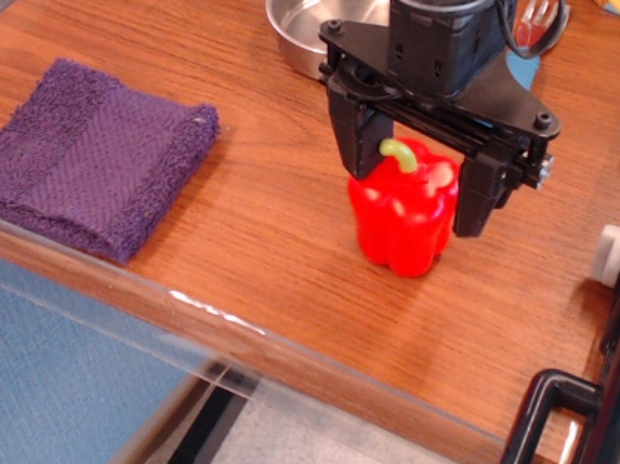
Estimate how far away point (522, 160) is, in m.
0.33
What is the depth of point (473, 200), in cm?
33.8
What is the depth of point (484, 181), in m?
0.33
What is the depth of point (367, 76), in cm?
35.9
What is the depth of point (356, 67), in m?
0.35
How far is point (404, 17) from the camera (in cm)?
31.1
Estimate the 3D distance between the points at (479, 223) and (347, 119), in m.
0.07
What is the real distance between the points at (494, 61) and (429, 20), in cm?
4.6
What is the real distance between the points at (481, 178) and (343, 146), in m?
0.07
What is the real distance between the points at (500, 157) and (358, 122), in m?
0.07
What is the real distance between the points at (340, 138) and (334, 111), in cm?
1.4
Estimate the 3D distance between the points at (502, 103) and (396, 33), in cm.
4.5
